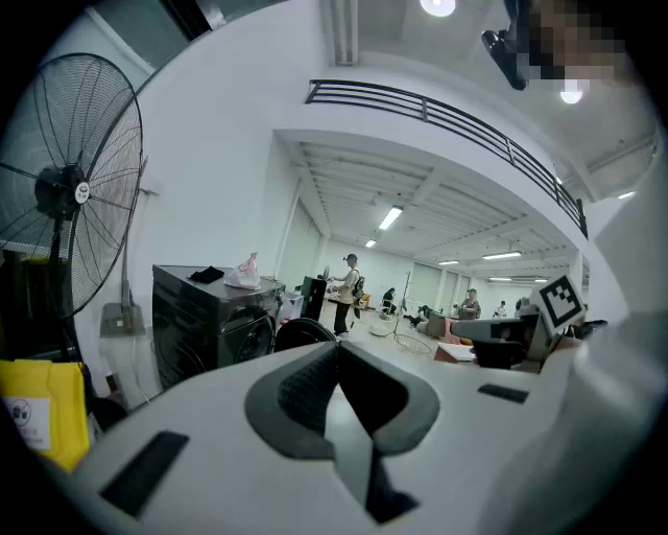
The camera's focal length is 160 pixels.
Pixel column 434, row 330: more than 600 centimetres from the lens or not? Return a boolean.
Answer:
False
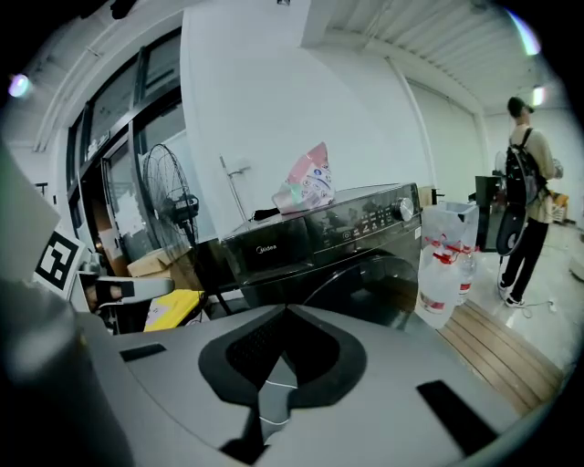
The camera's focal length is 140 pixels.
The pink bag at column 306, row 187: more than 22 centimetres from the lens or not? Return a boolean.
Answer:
True
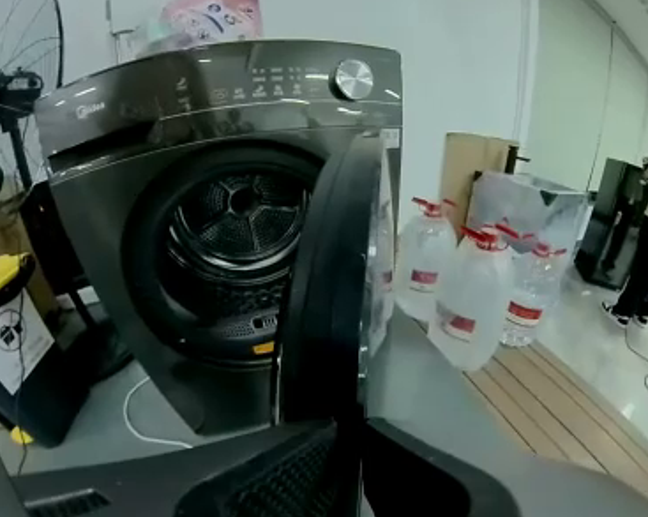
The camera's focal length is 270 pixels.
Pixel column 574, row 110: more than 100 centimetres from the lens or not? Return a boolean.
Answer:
True
